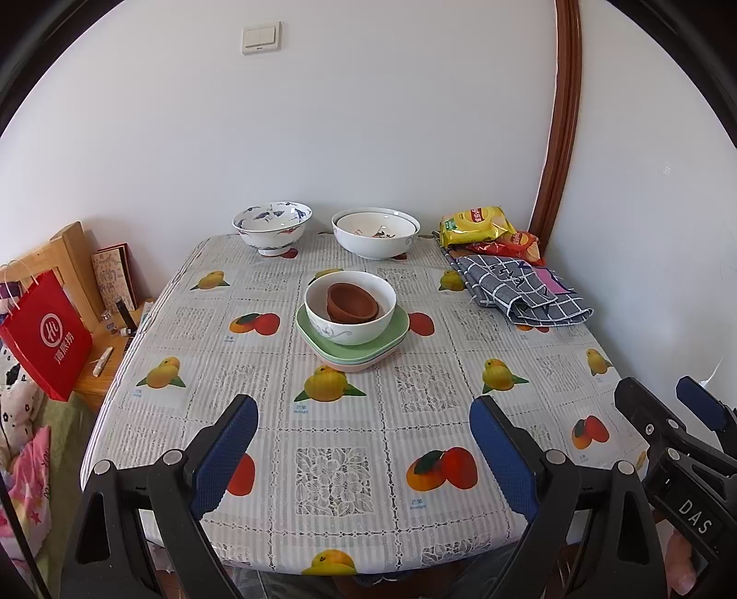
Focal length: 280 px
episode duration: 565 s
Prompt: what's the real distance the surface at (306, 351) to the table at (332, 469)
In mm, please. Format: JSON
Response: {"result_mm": 178}

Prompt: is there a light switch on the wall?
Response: Yes, there's a white switch up on the back wall.

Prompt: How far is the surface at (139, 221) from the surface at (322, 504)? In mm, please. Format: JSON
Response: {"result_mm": 856}

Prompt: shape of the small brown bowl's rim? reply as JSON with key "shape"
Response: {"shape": "round"}

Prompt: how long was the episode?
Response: The episode lasted 565 s.

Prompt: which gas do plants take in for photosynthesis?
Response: Plants take in carbon dioxide for photosynthesis.

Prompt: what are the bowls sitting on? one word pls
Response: Table

